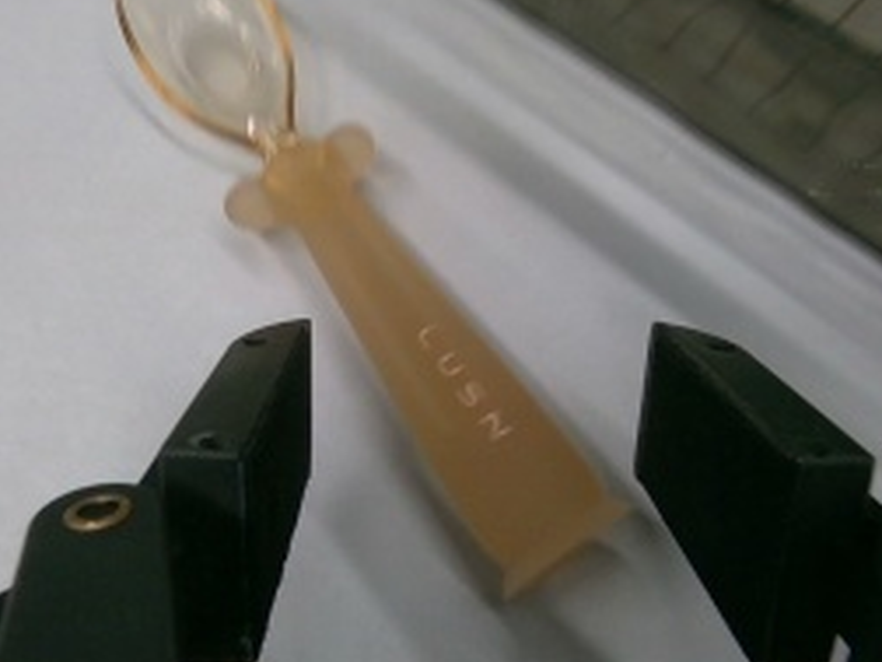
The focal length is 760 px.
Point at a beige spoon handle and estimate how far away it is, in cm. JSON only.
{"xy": [533, 506], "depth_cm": 10.7}
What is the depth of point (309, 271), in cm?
12.8
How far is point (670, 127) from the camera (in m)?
0.138
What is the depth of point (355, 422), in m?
0.117
